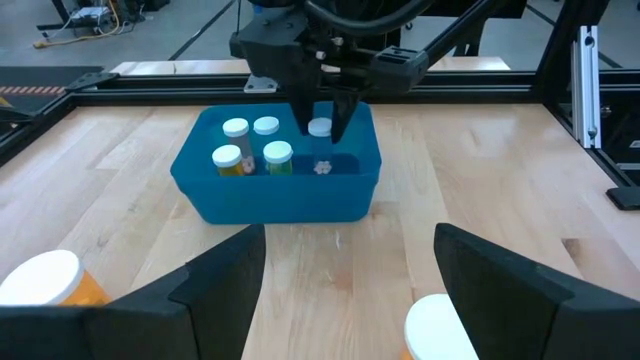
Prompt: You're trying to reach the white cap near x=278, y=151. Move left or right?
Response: left

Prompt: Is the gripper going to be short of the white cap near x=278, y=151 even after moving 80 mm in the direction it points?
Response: yep

